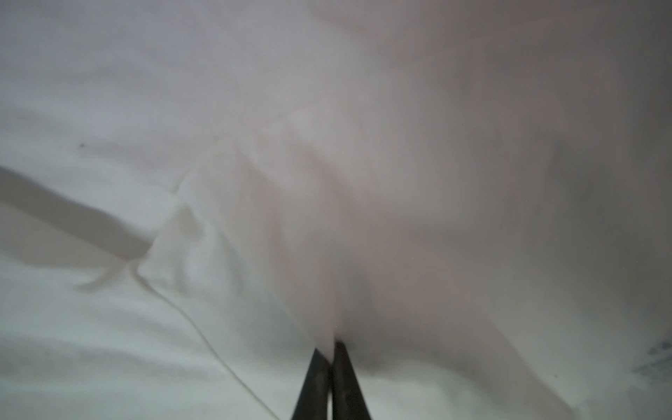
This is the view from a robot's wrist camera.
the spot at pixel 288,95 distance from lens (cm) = 9
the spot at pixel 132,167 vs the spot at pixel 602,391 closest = spot at pixel 132,167
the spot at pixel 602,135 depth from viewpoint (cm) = 10
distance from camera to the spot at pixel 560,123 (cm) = 10
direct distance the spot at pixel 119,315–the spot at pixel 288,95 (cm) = 10
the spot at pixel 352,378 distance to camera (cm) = 7
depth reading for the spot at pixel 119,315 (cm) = 9
